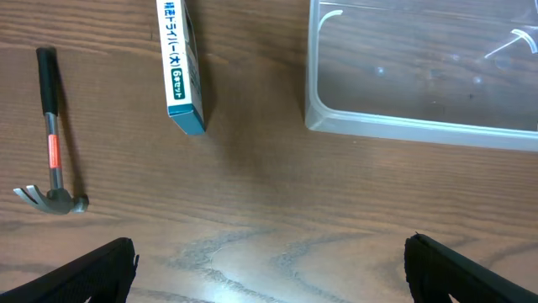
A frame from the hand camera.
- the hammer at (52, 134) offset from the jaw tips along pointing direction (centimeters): 18
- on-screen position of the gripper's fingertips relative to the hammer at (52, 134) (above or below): below
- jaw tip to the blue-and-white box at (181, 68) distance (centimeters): 19
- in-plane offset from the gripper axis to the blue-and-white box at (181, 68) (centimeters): left 8 and up 3
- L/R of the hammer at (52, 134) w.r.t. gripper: left
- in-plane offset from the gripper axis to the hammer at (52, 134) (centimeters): left 22 and down 3
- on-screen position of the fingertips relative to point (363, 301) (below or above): above
